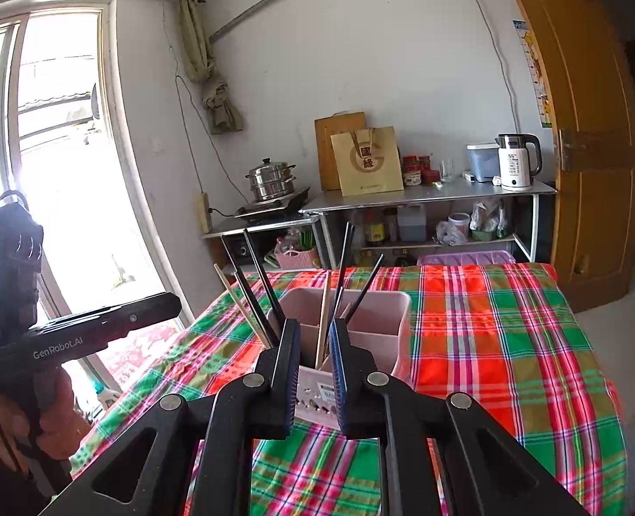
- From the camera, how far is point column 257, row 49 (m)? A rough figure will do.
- 1.3 metres or so.
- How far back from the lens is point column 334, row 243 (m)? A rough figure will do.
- Close to 1.4 metres.
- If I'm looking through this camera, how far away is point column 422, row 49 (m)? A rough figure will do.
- Depth: 1.1 metres.
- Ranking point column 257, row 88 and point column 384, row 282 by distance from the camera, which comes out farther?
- Point column 257, row 88 is further away.
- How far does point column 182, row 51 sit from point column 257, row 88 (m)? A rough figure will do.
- Best guess: 0.6 metres.
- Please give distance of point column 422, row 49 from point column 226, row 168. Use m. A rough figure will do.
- About 1.4 metres, straight-line.
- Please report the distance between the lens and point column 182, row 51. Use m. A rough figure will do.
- It's 1.2 metres away.
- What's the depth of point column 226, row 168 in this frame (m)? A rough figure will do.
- About 1.7 metres.
